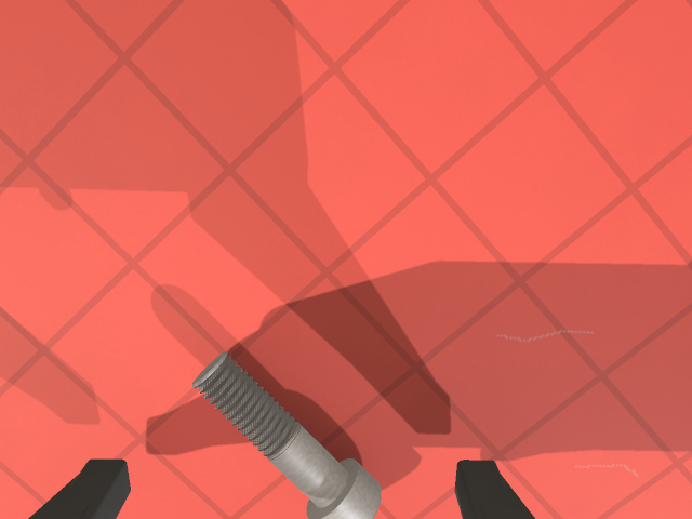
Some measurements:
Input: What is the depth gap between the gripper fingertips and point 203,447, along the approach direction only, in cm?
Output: roughly 0.9 centimetres
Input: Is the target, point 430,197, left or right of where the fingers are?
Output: right
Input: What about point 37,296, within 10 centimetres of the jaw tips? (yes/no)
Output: yes
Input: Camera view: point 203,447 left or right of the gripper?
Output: left
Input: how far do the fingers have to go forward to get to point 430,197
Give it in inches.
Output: roughly 0.6 inches
